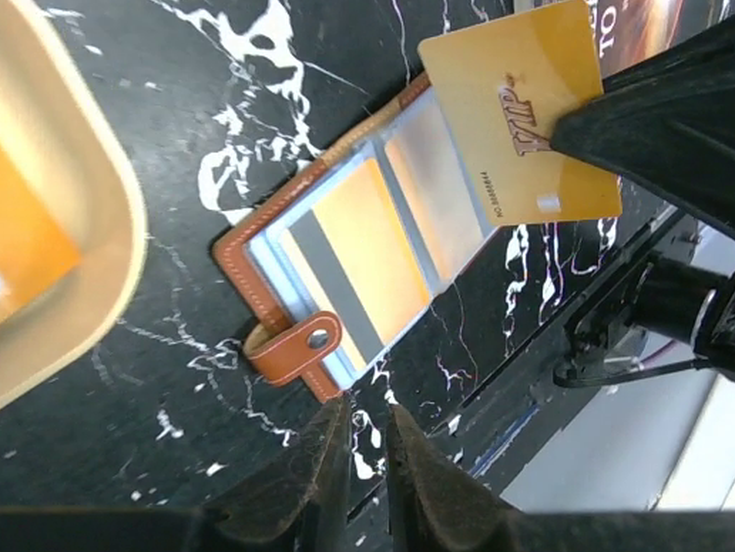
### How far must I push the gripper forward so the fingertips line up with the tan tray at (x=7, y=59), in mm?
The tan tray at (x=7, y=59) is 60 mm ahead.

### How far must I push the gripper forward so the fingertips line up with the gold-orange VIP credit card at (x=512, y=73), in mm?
The gold-orange VIP credit card at (x=512, y=73) is 100 mm ahead.

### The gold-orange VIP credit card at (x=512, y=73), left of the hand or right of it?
Confirmed: right.

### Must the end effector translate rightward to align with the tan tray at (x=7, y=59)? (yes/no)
No

